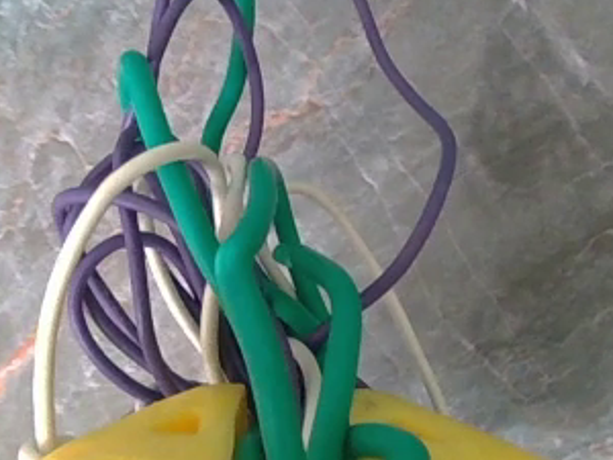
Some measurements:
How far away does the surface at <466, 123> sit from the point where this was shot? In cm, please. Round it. 14
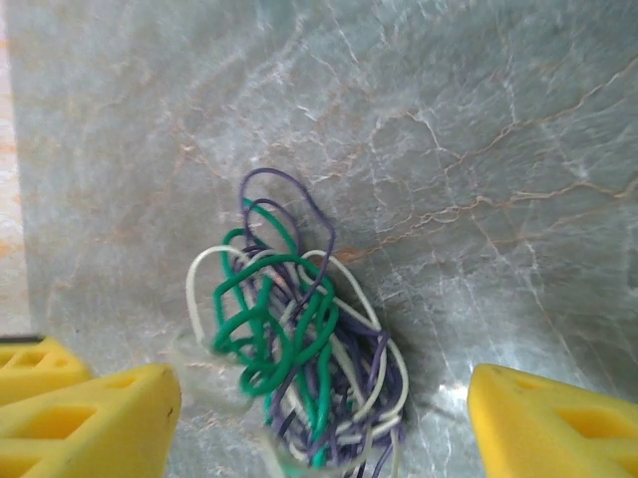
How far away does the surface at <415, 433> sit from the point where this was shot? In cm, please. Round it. 13
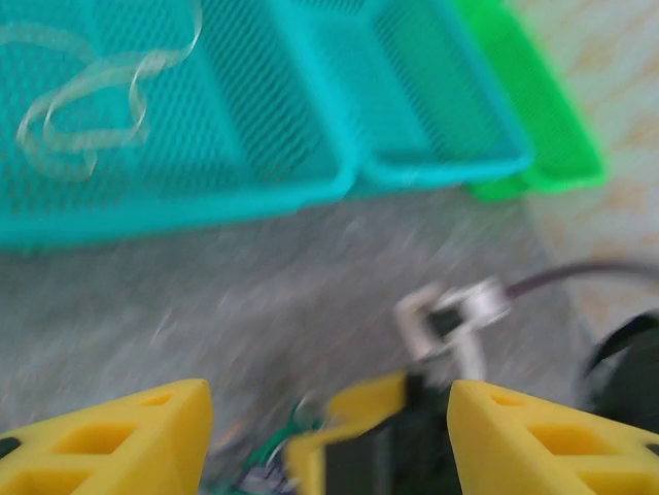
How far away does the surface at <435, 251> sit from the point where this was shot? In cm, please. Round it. 48
